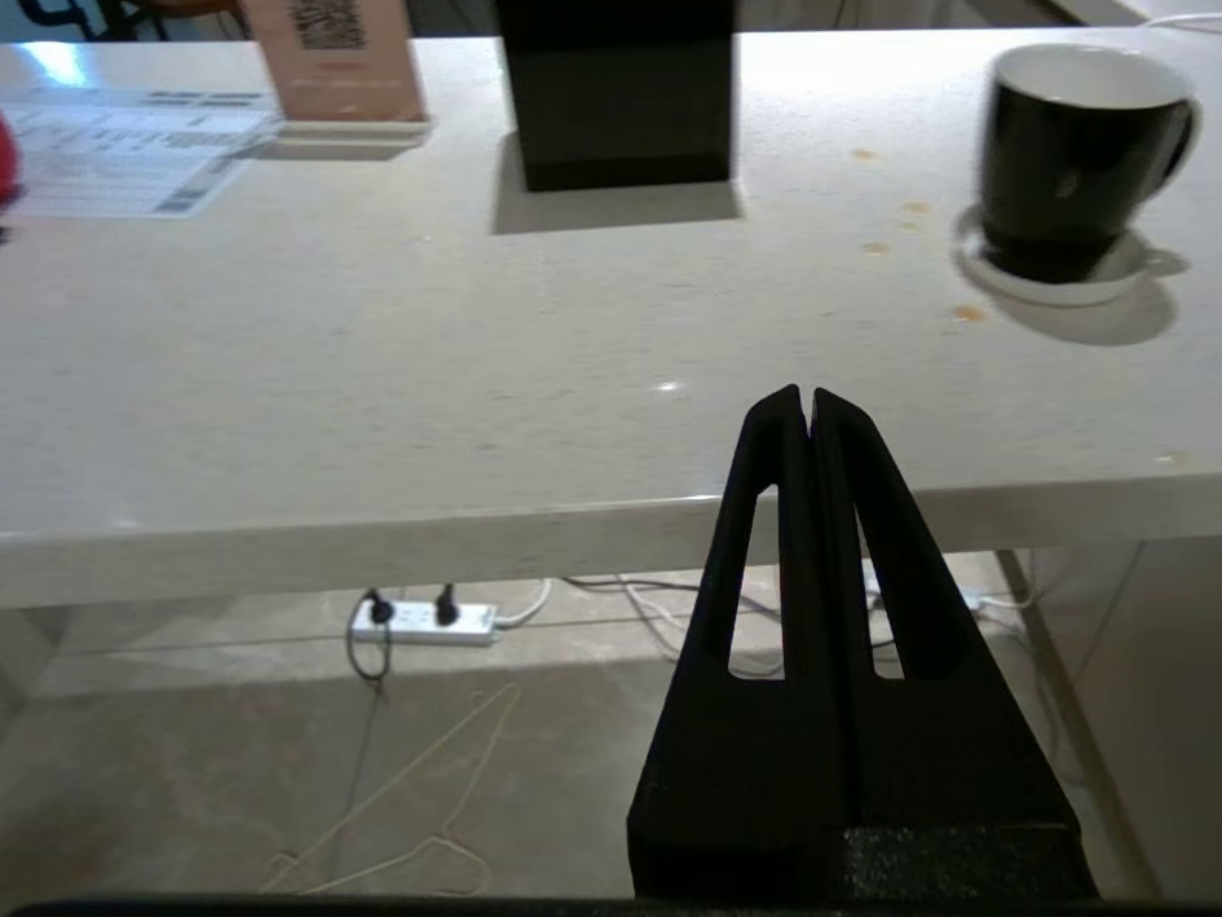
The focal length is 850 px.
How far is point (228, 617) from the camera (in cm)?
134.6
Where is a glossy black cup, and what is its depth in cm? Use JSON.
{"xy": [1092, 123], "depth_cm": 37.4}
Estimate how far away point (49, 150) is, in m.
0.577
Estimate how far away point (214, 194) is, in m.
0.528
